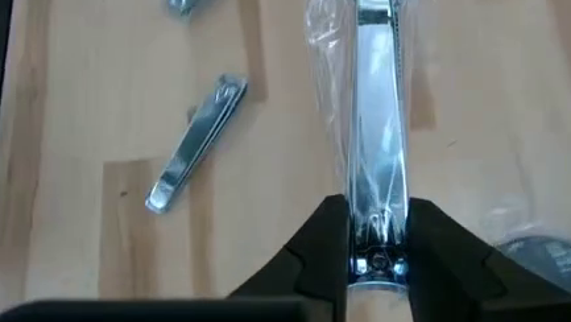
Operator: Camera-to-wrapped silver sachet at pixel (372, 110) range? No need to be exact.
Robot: About 4 inches.
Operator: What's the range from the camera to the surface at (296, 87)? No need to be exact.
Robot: Estimated at 9 inches.
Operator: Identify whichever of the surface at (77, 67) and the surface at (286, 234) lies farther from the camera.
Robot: It's the surface at (77, 67).
